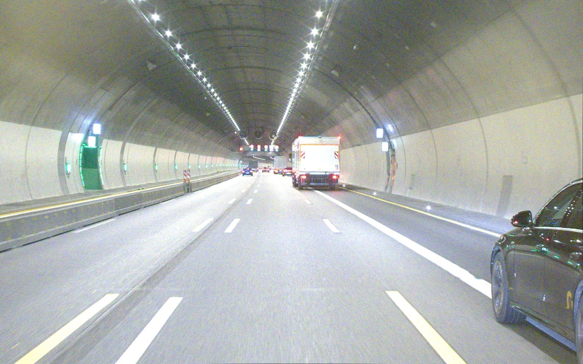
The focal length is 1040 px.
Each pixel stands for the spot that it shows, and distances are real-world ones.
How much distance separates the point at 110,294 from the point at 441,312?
3.75 metres

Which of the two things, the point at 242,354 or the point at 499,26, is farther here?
the point at 499,26

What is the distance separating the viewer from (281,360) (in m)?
8.04

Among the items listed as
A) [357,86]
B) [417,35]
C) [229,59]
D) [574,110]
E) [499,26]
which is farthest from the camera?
[229,59]

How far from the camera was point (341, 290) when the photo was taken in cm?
1276

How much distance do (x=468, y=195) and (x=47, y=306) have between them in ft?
90.6

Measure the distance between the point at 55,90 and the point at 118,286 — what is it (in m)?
30.5

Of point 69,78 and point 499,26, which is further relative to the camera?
point 69,78

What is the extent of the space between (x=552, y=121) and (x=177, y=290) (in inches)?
603

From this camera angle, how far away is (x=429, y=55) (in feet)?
115

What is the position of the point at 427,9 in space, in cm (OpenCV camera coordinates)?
(392, -478, 2963)

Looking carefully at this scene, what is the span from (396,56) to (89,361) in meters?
33.4

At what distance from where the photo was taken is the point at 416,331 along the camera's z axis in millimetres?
9739

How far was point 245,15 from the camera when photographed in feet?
149

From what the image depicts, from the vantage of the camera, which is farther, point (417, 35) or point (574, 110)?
point (417, 35)

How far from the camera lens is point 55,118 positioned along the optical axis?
44.6 meters

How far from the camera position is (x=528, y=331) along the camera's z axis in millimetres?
9050

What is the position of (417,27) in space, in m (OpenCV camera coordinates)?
(4.04, -4.72, 32.79)

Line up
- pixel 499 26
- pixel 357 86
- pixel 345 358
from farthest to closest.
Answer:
1. pixel 357 86
2. pixel 499 26
3. pixel 345 358

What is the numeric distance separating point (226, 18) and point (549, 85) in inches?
947

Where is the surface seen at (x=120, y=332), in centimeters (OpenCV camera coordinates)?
(-151, 137, 929)

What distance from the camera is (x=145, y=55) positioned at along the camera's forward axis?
49.9 metres

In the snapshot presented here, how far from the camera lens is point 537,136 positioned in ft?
88.7
